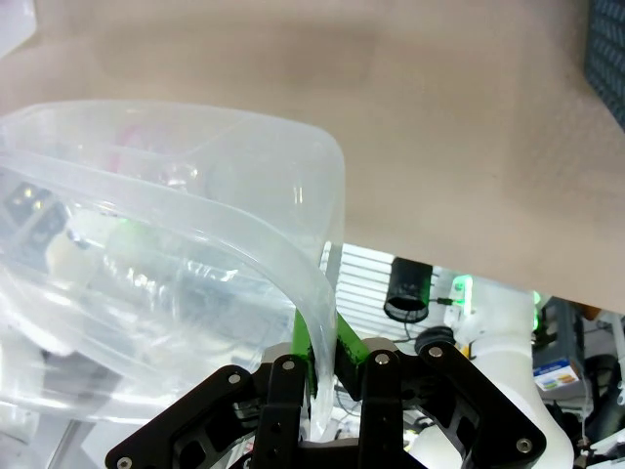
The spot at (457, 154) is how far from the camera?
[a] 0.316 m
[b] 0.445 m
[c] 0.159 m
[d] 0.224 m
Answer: a
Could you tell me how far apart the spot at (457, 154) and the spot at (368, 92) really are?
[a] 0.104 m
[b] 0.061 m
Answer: a
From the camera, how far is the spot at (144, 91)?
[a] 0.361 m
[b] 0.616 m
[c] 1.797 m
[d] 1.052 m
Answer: a
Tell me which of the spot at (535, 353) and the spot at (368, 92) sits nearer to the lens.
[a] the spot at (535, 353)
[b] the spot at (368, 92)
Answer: b
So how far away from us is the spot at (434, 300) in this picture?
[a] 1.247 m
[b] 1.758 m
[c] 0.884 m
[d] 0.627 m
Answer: d
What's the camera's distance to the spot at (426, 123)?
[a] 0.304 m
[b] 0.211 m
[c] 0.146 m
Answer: a
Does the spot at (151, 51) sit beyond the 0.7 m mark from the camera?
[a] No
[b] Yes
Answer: a
